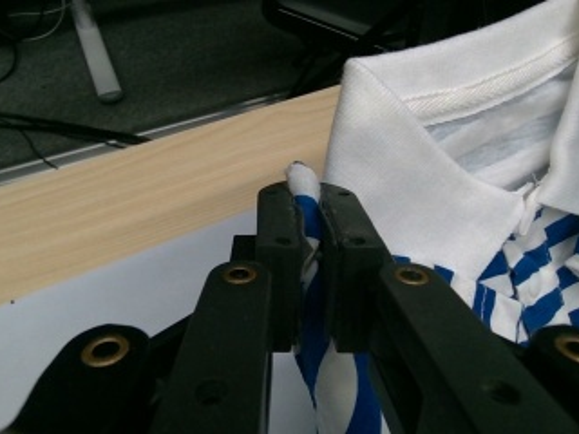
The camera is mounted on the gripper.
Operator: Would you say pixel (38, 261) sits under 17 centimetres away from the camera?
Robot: no
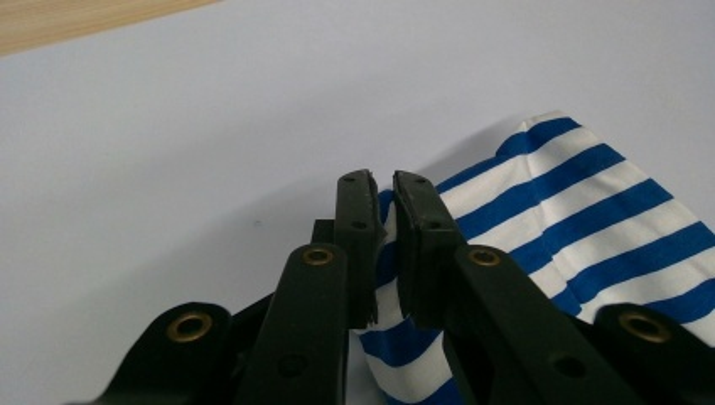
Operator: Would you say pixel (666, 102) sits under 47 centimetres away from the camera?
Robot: yes
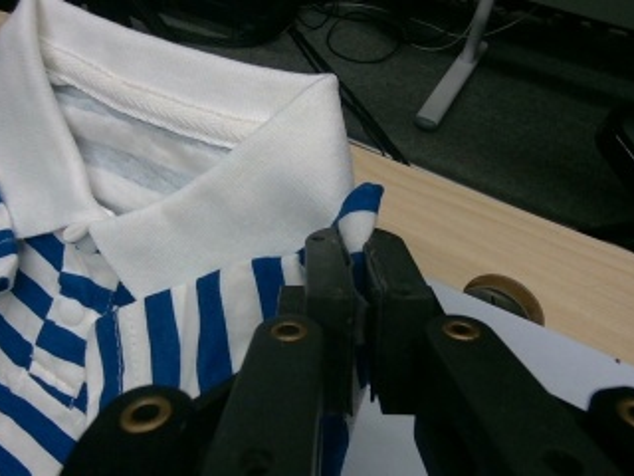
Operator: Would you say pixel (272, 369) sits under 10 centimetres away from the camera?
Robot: yes
